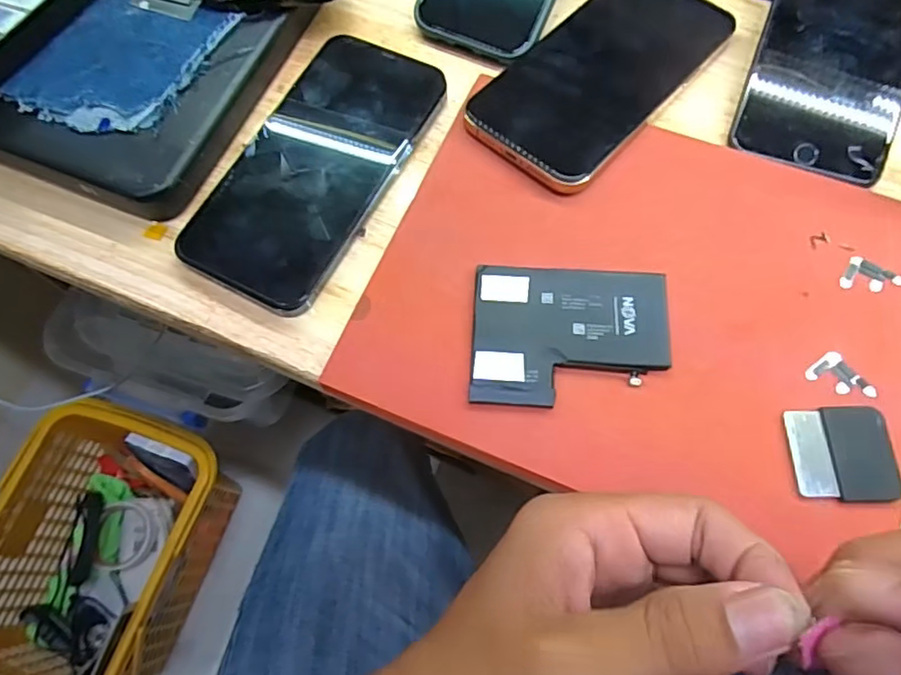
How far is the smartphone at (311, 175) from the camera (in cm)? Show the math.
Edge pixels: (398, 53), (233, 289)
Real size across the line of sight ~ 14.8 cm
Apparent size = sqrt((398 - 233)**2 + (289 - 53)**2) = 288 px
Focal length ~ 580 px
Distance from the camera = focal length * real size / apparent size = 580 * 14.8 / 288 = 29.8 cm
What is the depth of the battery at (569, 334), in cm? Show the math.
Edge pixels: (472, 336), (669, 336)
Real size across the line of sight ~ 9.0 cm
Apparent size = 669 - 472 = 197 px
Distance from the camera = focal length * real size / apparent size = 580 * 9.0 / 197 = 26.5 cm
